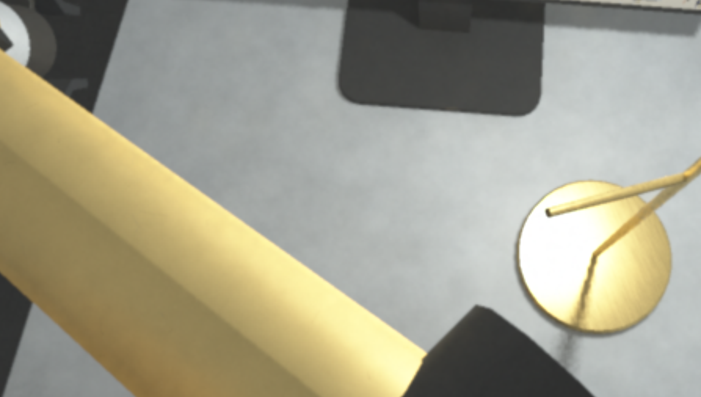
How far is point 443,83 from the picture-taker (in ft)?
2.629

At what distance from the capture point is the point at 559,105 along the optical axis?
792mm

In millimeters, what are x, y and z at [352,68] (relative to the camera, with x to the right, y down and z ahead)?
(3, -141, 817)

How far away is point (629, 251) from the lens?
731mm

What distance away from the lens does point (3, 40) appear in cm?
46.2

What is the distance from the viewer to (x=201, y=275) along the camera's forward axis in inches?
10.98

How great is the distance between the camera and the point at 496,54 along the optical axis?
0.804 metres

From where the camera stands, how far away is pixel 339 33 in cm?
83.9

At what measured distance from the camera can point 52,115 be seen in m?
0.348

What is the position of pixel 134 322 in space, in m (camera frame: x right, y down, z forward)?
(-0.076, 0.044, 0.279)

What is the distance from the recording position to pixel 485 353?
0.750 ft

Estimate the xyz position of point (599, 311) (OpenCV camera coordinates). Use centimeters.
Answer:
(24.8, 11.2, 72.0)

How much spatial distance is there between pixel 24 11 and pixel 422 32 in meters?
0.398
